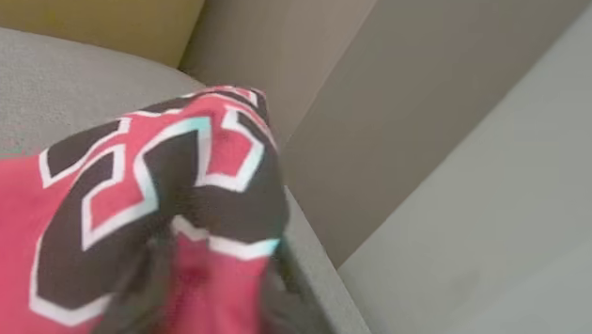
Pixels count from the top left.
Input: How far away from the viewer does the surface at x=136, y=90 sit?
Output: About 326mm from the camera.
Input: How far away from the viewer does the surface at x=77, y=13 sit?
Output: About 411mm from the camera.
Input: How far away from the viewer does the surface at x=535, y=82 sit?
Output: About 492mm from the camera.
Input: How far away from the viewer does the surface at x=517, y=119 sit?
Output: About 499mm from the camera.
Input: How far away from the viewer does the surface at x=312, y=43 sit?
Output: About 385mm from the camera.
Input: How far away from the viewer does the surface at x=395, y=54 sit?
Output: About 388mm from the camera.
